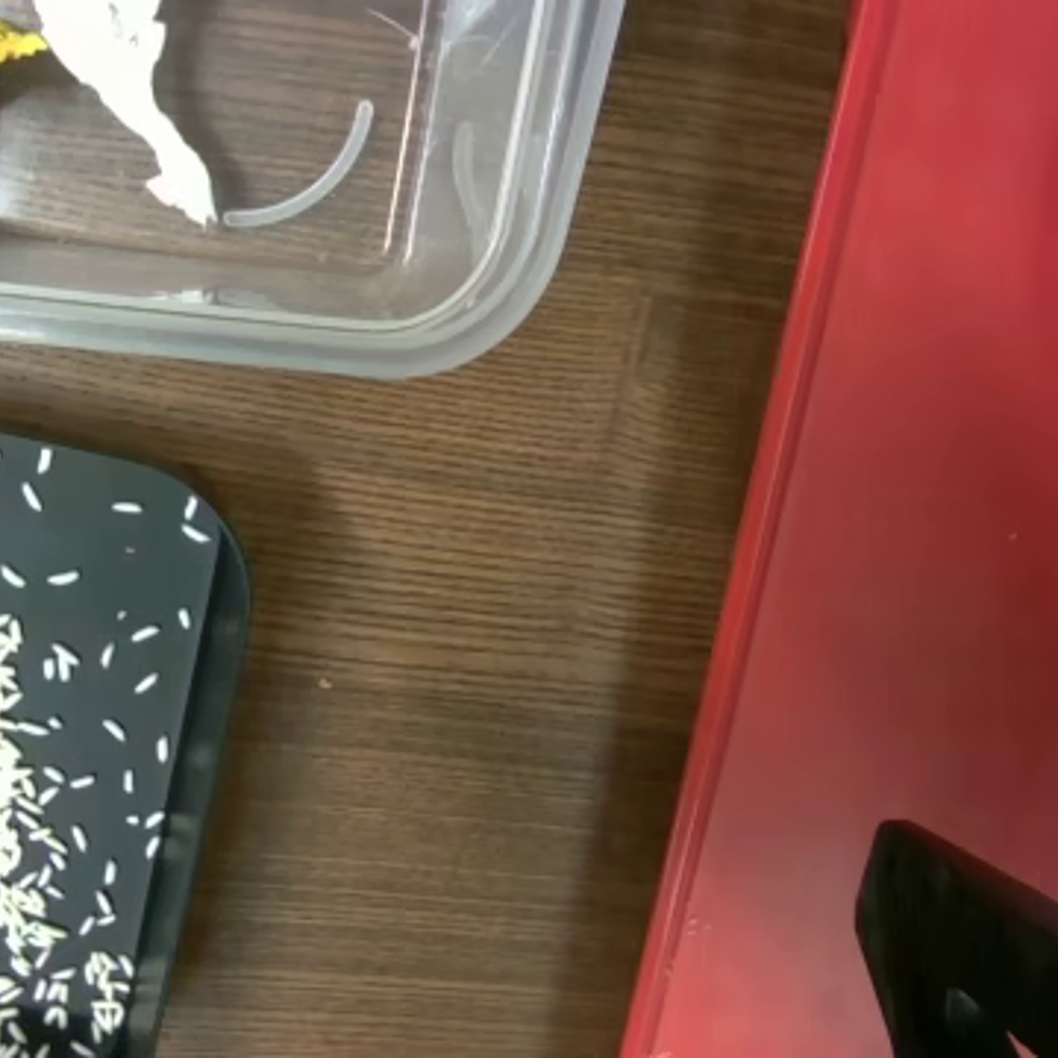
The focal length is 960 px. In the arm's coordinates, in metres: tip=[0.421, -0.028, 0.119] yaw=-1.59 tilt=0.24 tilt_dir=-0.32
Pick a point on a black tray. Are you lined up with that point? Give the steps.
Black tray: pixel (160, 562)
Going straight down, the gripper lands at: (363, 550)
Offset right in the image ≈ -0.046 m
Offset up in the image ≈ -0.002 m
Image right, in the arm's axes = (cos(yaw), sin(yaw)) = (cos(-1.59), sin(-1.59)) = (-0.019, -1.000)
Image up, in the arm's axes = (-sin(yaw), cos(yaw)) = (1.000, -0.019)
Move = offset right × image right + offset up × image up = -0.046 × (-0.019, -1.000) + (-0.002) × (1.000, -0.019) = (-0.001, 0.046) m
New position = tip + move = (0.421, -0.028) + (-0.001, 0.046) = (0.420, 0.018) m
Distance to move = √((-0.001)² + 0.046²) = 0.046 m
Lined up (within 0.02 m)? 0.046 ≥ 0.02, so no
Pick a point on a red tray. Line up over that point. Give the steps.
Red tray: pixel (1015, 671)
Going straight down, the gripper lands at: (363, 550)
Offset right in the image ≈ 0.166 m
Offset up in the image ≈ -0.034 m
Image right, in the arm's axes = (cos(yaw), sin(yaw)) = (cos(-1.59), sin(-1.59)) = (-0.019, -1.000)
Image up, in the arm's axes = (-sin(yaw), cos(yaw)) = (1.000, -0.019)
Move = offset right × image right + offset up × image up = 0.166 × (-0.019, -1.000) + (-0.034) × (1.000, -0.019) = (-0.037, -0.165) m
New position = tip + move = (0.421, -0.028) + (-0.037, -0.165) = (0.384, -0.193) m
Distance to move = √((-0.037)² + (-0.165)²) = 0.169 m
Lined up to begin with (within 0.02 m)? 0.169 ≥ 0.02, so no
